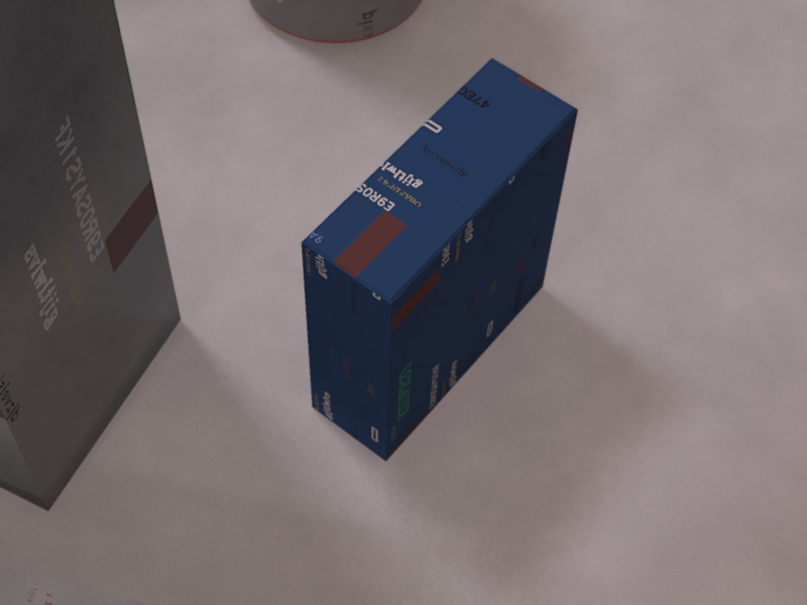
the box located at (434, 255) camera range: 33 cm
the surface at (744, 144) depth (from camera): 46 cm
distance from the box located at (434, 255) to the surface at (598, 18): 19 cm
direct distance the surface at (138, 362)–the surface at (262, 103): 11 cm
the surface at (535, 281) camera range: 42 cm
lens-to-surface at (138, 362) distance: 40 cm
camera-to-surface at (13, 208) distance: 30 cm
